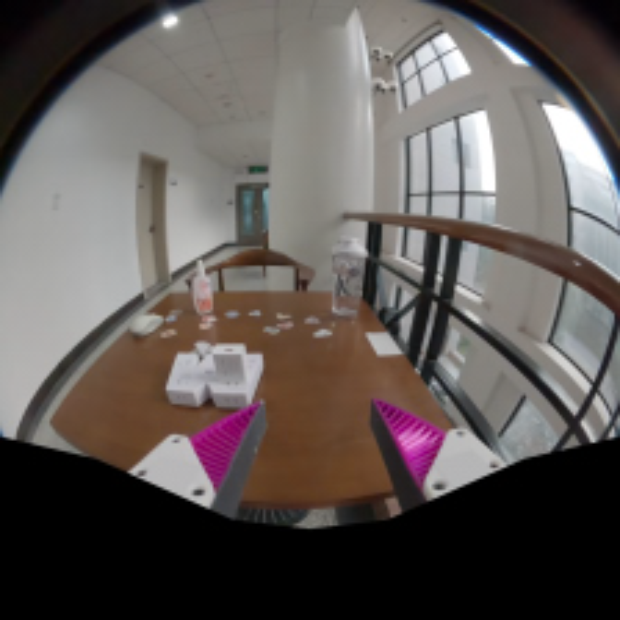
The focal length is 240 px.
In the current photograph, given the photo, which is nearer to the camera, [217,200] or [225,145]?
[225,145]

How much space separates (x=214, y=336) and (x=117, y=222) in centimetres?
278.5

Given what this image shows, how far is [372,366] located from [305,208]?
1.38 metres

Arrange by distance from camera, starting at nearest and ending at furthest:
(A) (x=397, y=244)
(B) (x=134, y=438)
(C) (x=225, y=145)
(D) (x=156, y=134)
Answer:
1. (B) (x=134, y=438)
2. (D) (x=156, y=134)
3. (C) (x=225, y=145)
4. (A) (x=397, y=244)

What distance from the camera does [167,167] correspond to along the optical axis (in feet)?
9.47

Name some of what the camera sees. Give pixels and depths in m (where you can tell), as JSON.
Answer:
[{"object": "long brown wooden table", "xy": [292, 416], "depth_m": 0.321}, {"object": "pale bottle", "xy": [203, 286], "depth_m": 0.602}, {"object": "wooden rail", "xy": [513, 250]}, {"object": "white card", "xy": [386, 344], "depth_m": 0.516}, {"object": "clear container", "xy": [347, 280]}]

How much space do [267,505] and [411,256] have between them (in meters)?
6.14

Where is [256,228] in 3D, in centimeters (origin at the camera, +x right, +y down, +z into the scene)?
(-174.4, -259.2, 734.0)

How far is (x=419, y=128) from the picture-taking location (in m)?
4.00

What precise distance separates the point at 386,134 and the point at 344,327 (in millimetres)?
6980

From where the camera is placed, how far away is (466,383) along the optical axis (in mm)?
2833

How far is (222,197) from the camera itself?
639.9 centimetres

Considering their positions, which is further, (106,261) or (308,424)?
(106,261)

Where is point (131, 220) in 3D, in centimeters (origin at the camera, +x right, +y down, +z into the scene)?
(-232.5, -115.8, 232.0)

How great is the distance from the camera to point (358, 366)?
43.8 centimetres

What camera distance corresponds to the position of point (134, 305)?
259.2 centimetres

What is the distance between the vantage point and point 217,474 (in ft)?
0.24

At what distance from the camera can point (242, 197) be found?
6.95 metres
